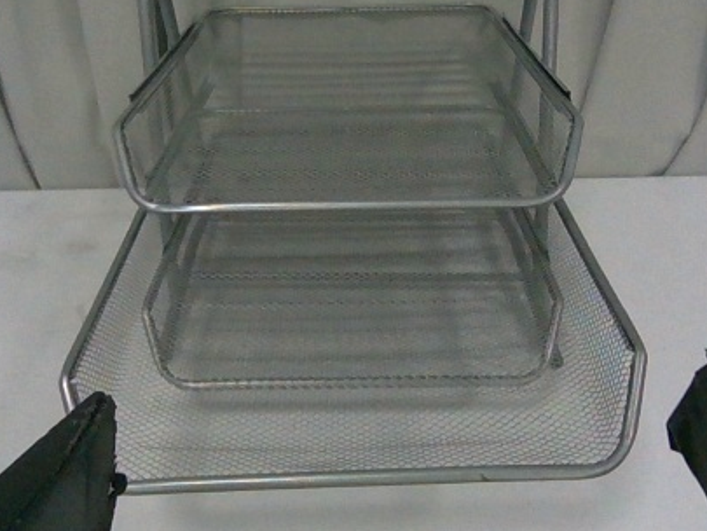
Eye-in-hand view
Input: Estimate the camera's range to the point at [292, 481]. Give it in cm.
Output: About 28.7 cm.
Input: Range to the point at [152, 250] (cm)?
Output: About 42.4 cm.
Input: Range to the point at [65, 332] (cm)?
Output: About 52.2 cm.
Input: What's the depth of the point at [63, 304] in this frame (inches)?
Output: About 21.6 in.
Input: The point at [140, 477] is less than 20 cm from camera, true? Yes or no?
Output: No.
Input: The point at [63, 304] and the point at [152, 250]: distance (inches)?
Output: About 6.8 in.
